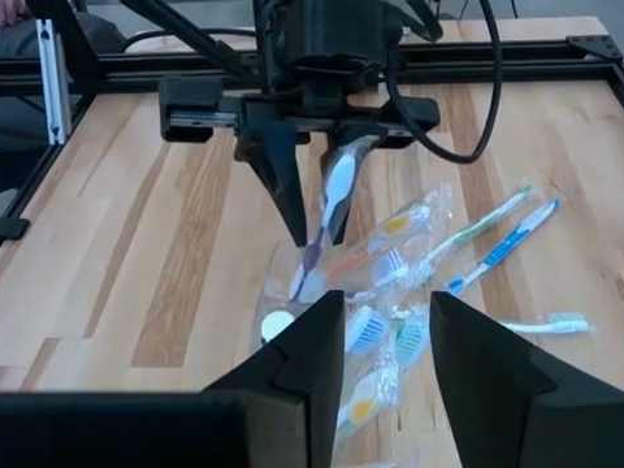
<question>For alignment with the toothbrush at (533, 226), would you move the gripper left or right?</question>
<answer>right</answer>
<question>how far is the toothbrush at (533, 226) in front of gripper along the direction its pointing
In cm, please. Just the number.</question>
<answer>30.0</answer>
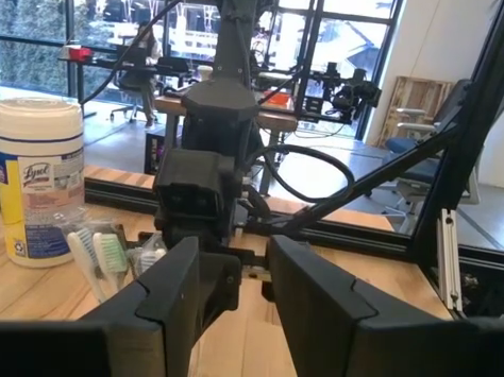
<question>For alignment with the toothbrush at (108, 247), would you move the gripper left or right?</question>
<answer>left</answer>
<question>how far is the toothbrush at (108, 247) in front of gripper along the direction its pointing
In cm, please. Just the number.</question>
<answer>13.7</answer>
